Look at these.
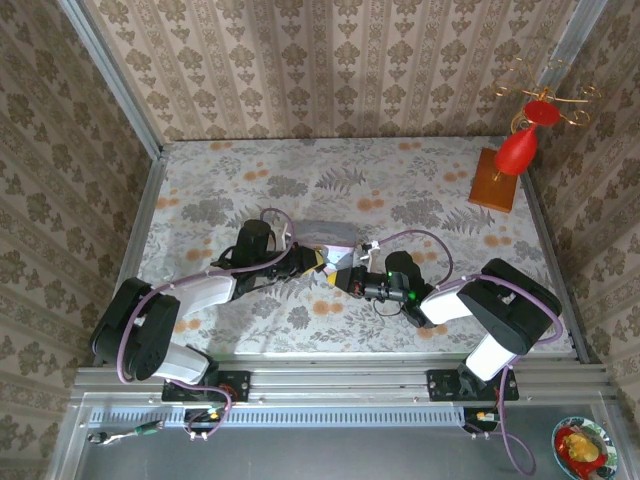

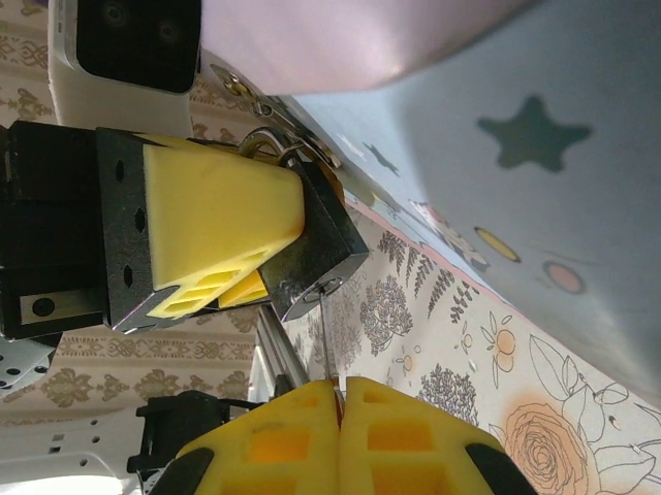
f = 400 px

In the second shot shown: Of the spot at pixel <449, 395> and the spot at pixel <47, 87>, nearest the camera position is the spot at pixel <449, 395>.
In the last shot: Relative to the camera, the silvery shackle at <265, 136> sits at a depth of 10.8 cm.
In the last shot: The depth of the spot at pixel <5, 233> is 11.5 cm.
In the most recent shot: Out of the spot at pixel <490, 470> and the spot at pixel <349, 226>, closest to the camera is the spot at pixel <490, 470>.
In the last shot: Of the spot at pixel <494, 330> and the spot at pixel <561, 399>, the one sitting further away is the spot at pixel <494, 330>.
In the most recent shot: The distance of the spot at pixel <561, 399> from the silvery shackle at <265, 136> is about 13.5 cm.
